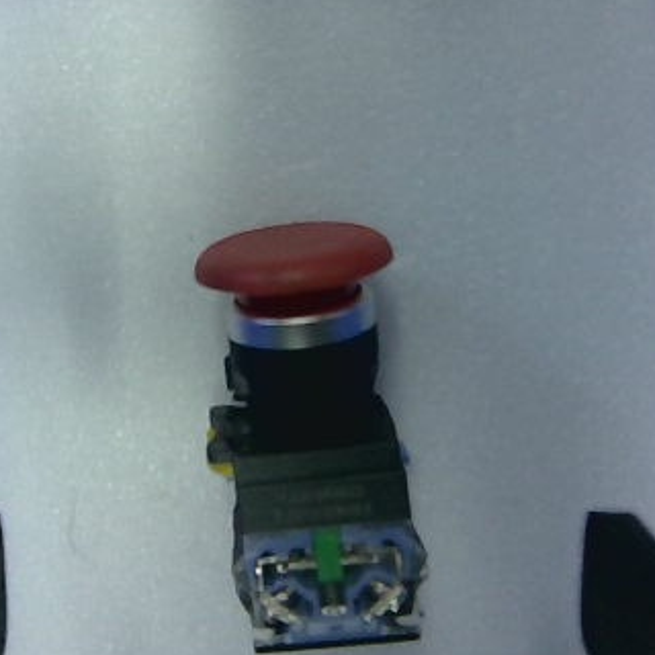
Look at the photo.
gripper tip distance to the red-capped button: 1.8 inches
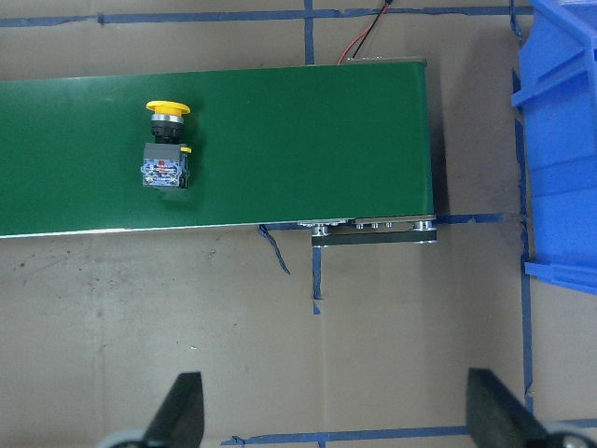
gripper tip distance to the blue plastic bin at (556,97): 15.7 inches
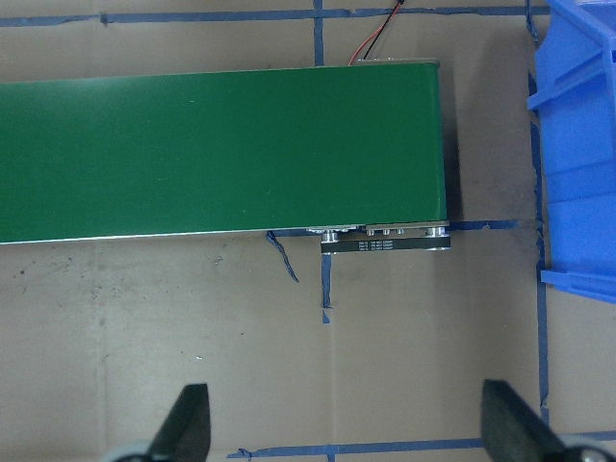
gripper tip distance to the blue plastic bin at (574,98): 15.7 inches
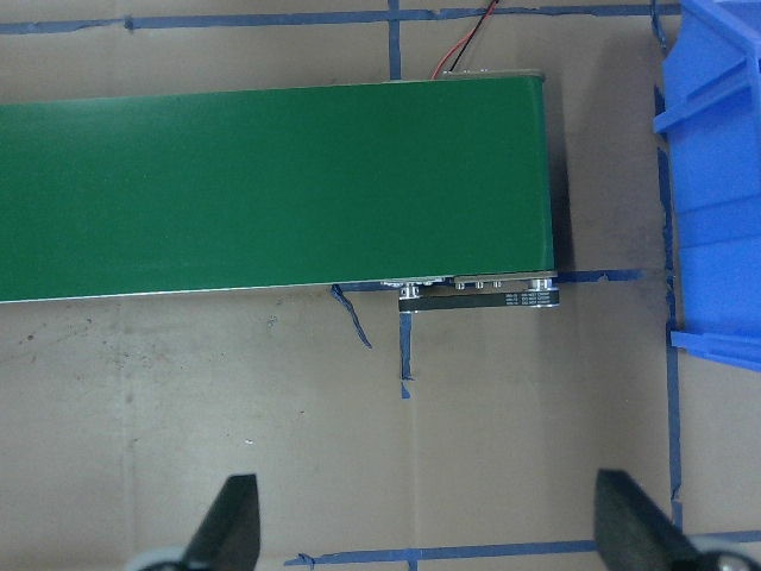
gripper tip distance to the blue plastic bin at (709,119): 15.8 inches
